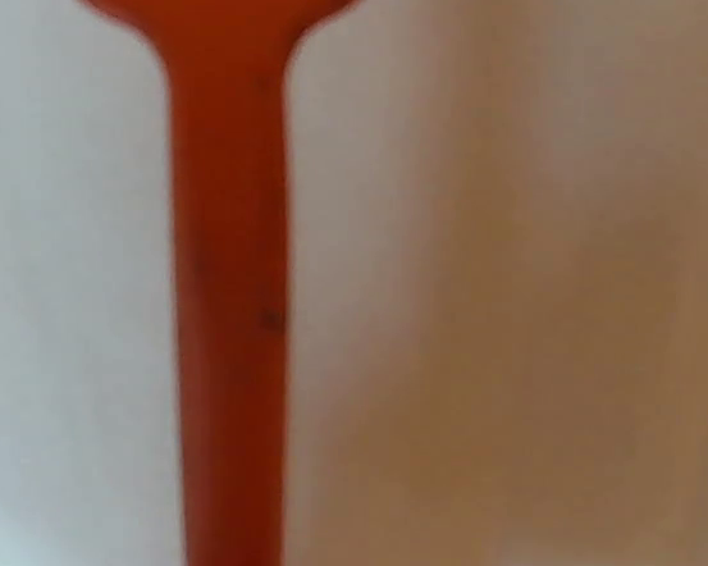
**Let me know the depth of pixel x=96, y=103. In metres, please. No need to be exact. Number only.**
0.08

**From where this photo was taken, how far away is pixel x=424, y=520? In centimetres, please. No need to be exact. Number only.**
9

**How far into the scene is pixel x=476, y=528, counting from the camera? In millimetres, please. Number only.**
94

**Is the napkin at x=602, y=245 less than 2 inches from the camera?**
no

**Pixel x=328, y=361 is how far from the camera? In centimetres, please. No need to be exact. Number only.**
9

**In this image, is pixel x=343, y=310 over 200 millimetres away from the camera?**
no

